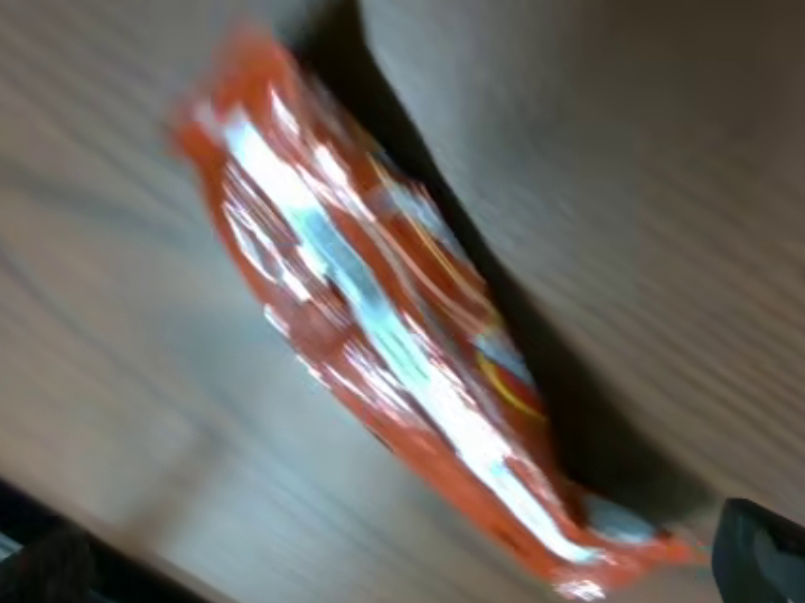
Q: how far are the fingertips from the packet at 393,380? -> Roughly 0.059 m.
